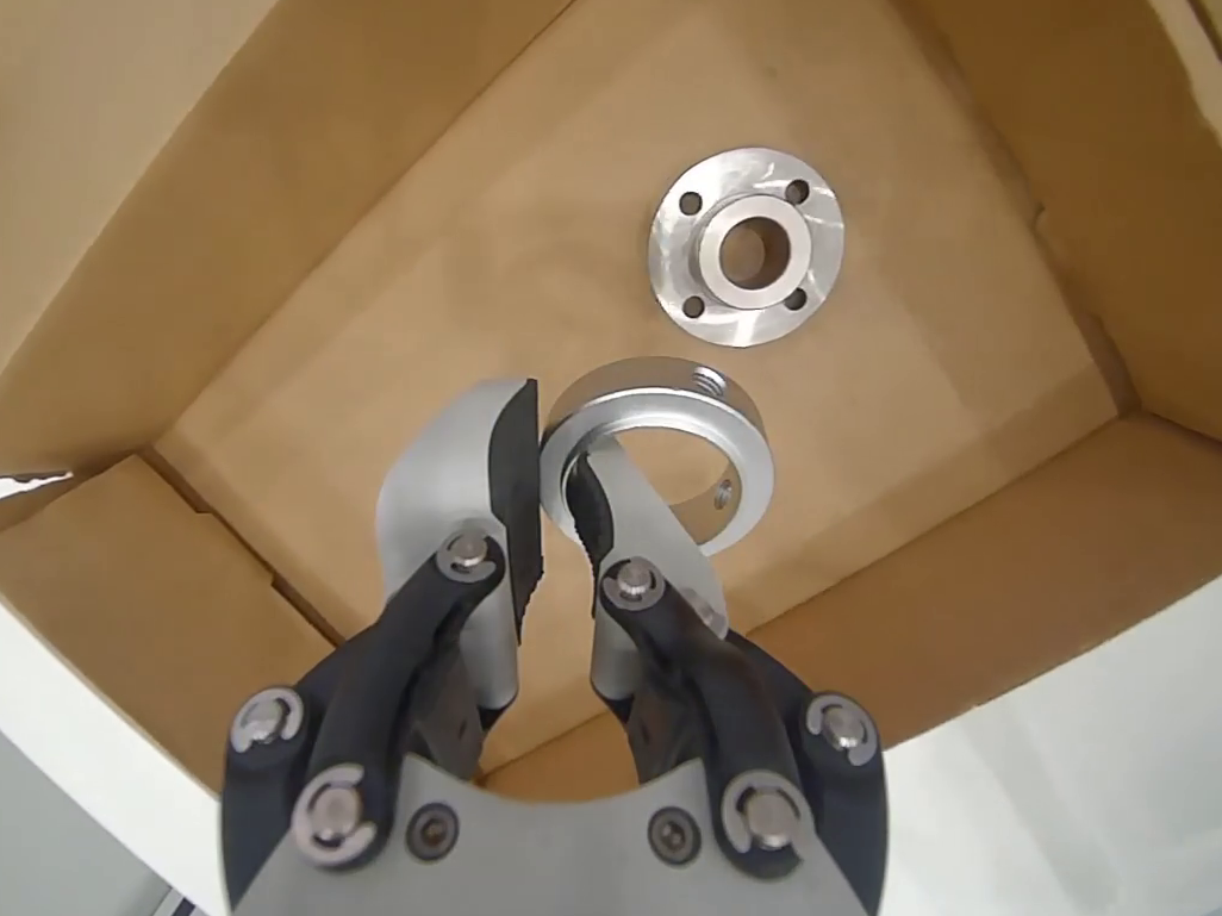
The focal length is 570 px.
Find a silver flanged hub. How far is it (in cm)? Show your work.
Position in the image: (746, 242)
Opposite edges: (746, 148), (746, 346)
Size in the image = 346 - 148 = 198 px
Actual size ~ 5.6 cm
Depth = focal length * actual size / size in the image = 570 * 5.6 / 198 = 16.1 cm
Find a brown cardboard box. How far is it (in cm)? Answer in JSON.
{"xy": [338, 106], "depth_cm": 14.3}
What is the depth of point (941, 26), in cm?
14.0
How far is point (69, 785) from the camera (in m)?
0.30
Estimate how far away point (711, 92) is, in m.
0.16
